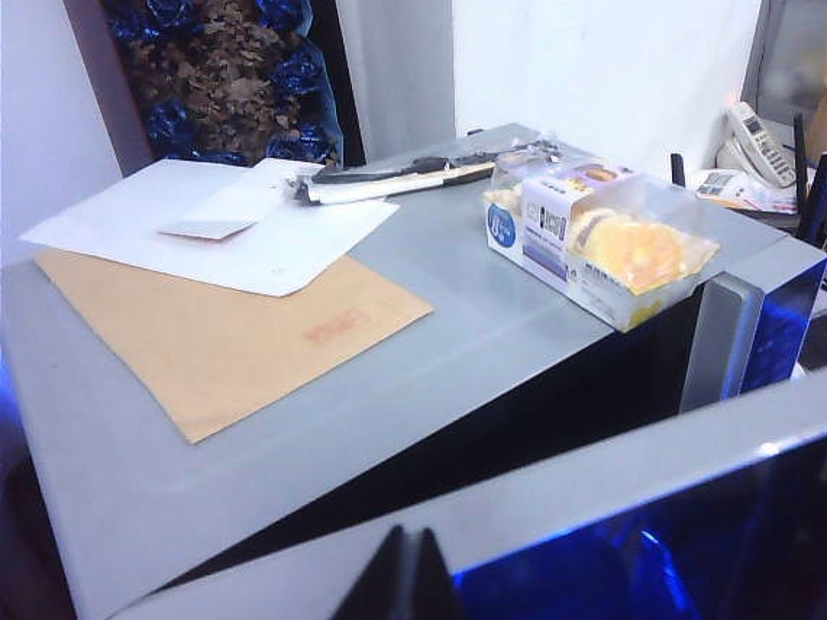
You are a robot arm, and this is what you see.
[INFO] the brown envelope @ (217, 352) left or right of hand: Left.
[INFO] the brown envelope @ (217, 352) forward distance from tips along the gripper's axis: 21.6 cm.
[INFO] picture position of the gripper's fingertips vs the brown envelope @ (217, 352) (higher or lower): Lower.
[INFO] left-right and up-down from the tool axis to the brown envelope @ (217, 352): 12.8 cm to the left, then 12.4 cm down.
